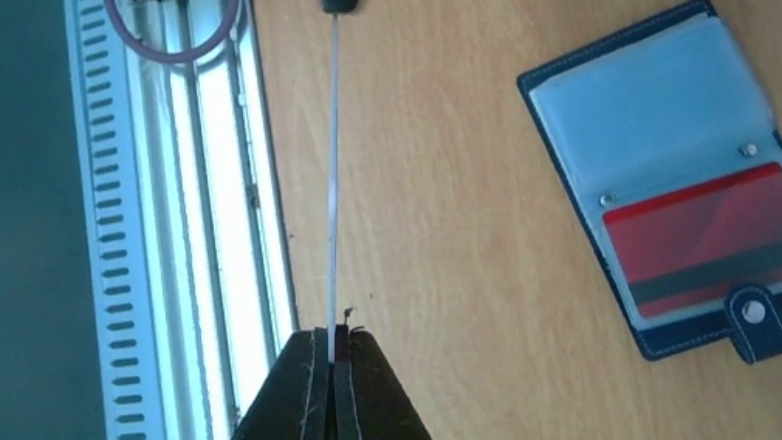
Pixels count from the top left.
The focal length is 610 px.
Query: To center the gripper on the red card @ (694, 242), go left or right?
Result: right
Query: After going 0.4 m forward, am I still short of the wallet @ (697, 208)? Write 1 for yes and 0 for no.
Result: 0
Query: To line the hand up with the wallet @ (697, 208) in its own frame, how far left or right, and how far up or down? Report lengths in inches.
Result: right: 7.0 in; down: 3.3 in
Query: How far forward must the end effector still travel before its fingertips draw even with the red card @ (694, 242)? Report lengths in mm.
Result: 173 mm
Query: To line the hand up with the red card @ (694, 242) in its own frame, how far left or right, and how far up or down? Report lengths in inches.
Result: right: 6.9 in; down: 3.8 in
